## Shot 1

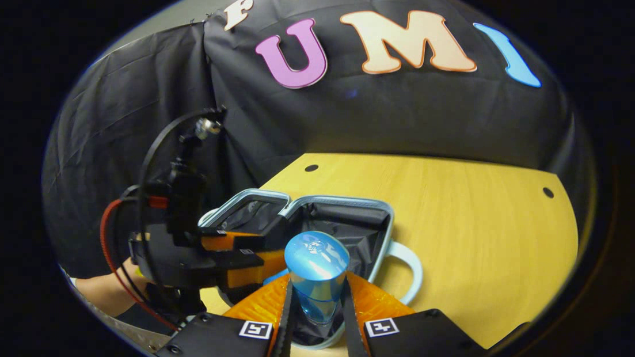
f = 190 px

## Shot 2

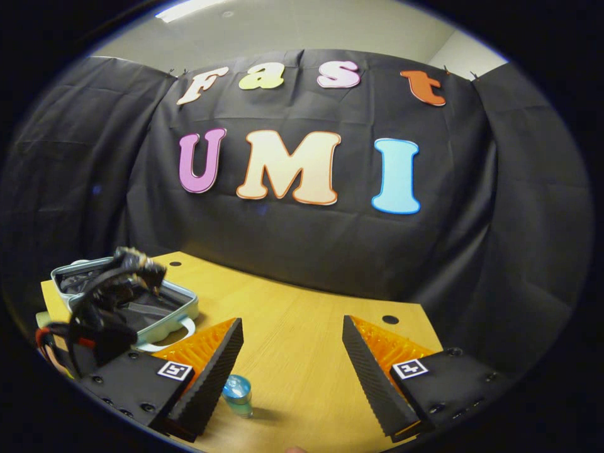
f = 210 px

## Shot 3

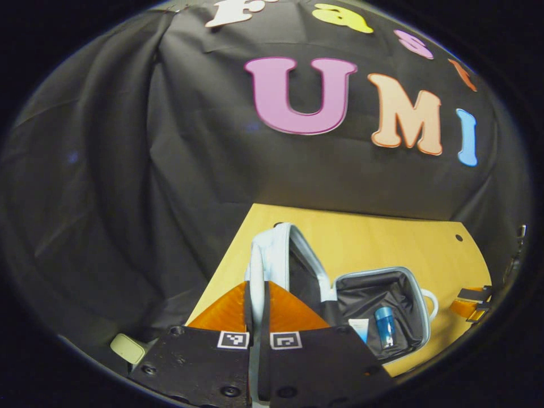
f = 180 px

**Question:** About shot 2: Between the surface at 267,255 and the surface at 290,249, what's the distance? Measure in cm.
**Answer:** approximately 9.7 cm

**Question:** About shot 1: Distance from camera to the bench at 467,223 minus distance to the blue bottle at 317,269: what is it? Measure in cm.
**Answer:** approximately 22.0 cm

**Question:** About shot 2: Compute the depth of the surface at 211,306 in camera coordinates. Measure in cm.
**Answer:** approximately 49.4 cm

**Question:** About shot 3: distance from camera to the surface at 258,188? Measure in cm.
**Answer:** approximately 70.0 cm

